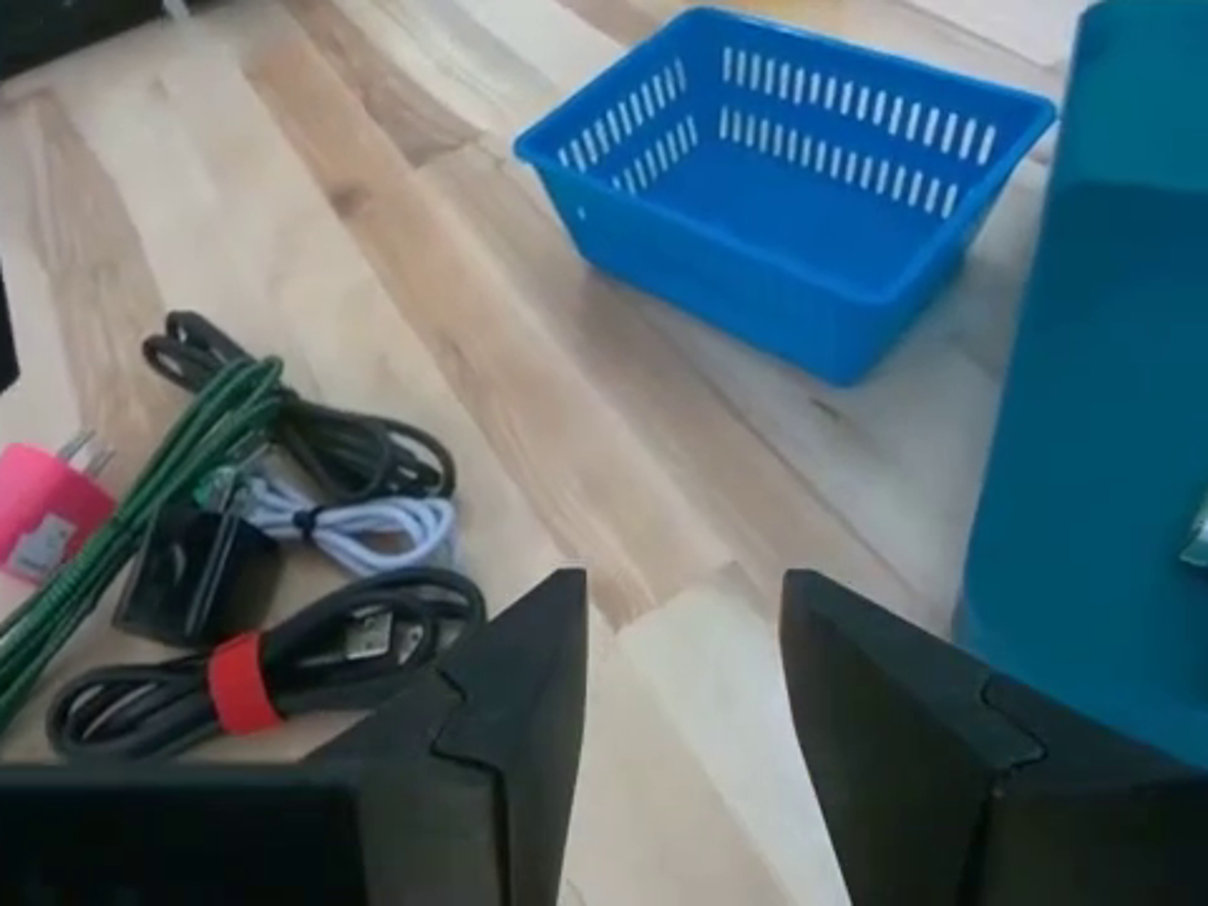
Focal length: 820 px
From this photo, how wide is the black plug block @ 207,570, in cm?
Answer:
about 3.9 centimeters
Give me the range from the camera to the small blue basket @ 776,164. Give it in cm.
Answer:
about 35.1 centimeters
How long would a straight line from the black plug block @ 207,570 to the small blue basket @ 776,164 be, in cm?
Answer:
about 27.3 centimeters
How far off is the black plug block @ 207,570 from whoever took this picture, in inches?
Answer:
about 9.5 inches
